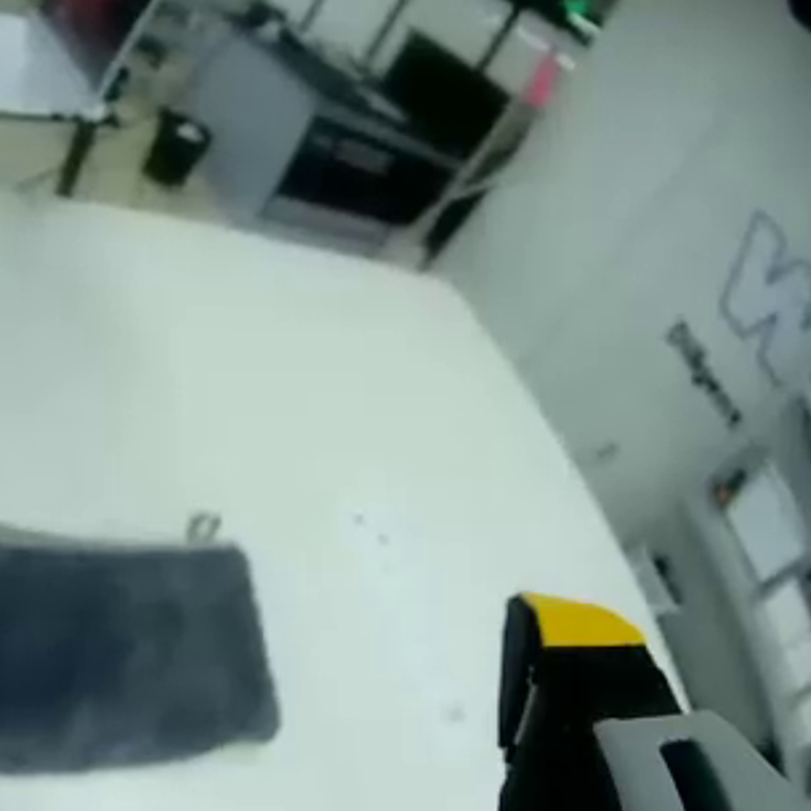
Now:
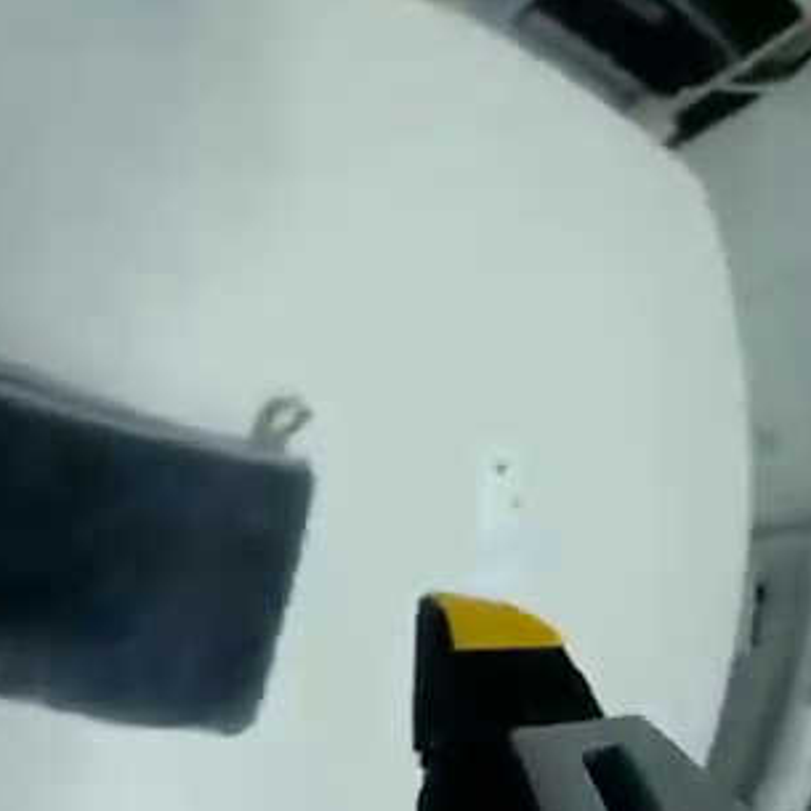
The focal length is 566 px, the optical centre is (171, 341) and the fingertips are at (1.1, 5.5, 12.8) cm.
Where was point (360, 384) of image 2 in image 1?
[245, 491]
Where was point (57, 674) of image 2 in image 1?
[129, 729]
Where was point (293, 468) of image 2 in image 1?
[227, 548]
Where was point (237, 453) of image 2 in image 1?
[182, 548]
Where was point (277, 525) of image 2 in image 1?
[234, 589]
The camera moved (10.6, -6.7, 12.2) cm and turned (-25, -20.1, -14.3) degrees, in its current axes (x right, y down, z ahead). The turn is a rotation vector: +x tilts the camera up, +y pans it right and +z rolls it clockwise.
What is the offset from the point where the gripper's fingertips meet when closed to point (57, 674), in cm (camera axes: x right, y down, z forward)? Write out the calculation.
In image 1: (129, 729)
Lens distortion: too large to triangulate
Depth ≈ 24.4 cm
Right of the camera ≈ -5.7 cm
Down from the camera ≈ 16.6 cm
Offset = (right, down, depth) − fingertips = (-5.7, 16.6, 24.4) − (1.1, 5.5, 12.8) = (-6.8, 11.1, 11.6) cm
Between the fingers? no
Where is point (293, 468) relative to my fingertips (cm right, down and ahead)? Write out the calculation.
In image 1: (227, 548)
Lens distortion: too large to triangulate
Depth ≈ 30.0 cm
Right of the camera ≈ 6.7 cm
Down from the camera ≈ 6.9 cm
Offset = (right, down, depth) − fingertips = (6.7, 6.9, 30.0) − (1.1, 5.5, 12.8) = (5.6, 1.4, 17.2) cm
Between the fingers? no
